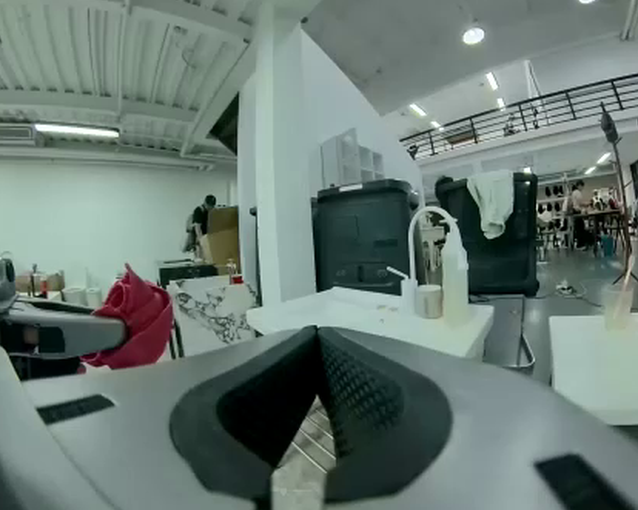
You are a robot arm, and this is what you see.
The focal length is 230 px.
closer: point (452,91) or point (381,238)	point (381,238)
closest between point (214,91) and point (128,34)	point (128,34)
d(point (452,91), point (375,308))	6.83 m
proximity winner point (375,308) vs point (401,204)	point (375,308)
